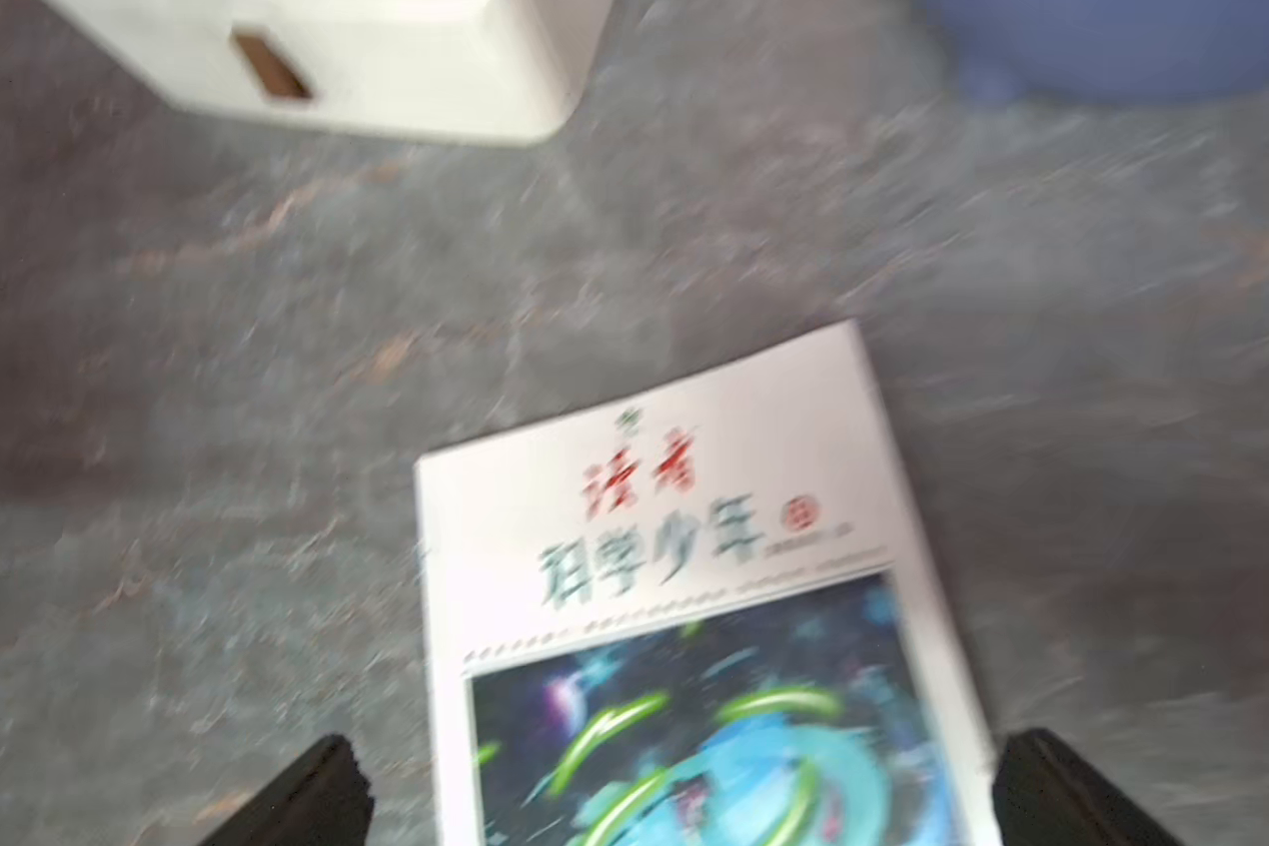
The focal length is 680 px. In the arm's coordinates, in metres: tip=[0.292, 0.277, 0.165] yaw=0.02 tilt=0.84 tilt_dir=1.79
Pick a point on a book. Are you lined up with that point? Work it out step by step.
Book: pixel (717, 754)
Where the gripper would land if lowered vertically: (773, 708)
Gap right in the picture: about -0.019 m
Gap up in the picture: about -0.014 m
Picture right, in the arm's axes = (cos(yaw), sin(yaw)) = (cos(0.02), sin(0.02)) = (1.000, 0.020)
Picture up, in the arm's axes = (-sin(yaw), cos(yaw)) = (-0.020, 1.000)
Move = gap right * picture right + gap up * picture up = -0.019 * (1.000, 0.020) + (-0.014) * (-0.020, 1.000) = (-0.019, -0.014) m
Goal = tip + move = (0.292, 0.277) + (-0.019, -0.014) = (0.273, 0.263) m
Length of the move = sqrt((-0.019)^2 + (-0.014)^2) = 0.024 m
Lined up (within 0.02 m)? 0.024 >= 0.02, so no
